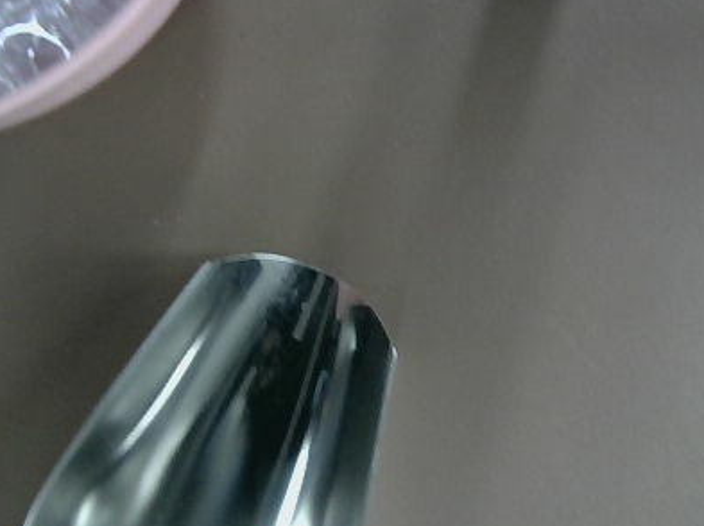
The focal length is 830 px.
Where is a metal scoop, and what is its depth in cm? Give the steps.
Location: (196, 514)
Endpoints: (79, 433), (365, 489)
Size in pixels = sqrt((365 - 79)**2 + (489 - 433)**2) = 291 px
True size ~ 9.3 cm
Distance = focal length * true size / size in pixels = 830 * 9.3 / 291 = 26.5 cm
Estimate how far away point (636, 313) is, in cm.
30.2
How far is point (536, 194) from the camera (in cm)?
30.3
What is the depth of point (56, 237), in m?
0.294
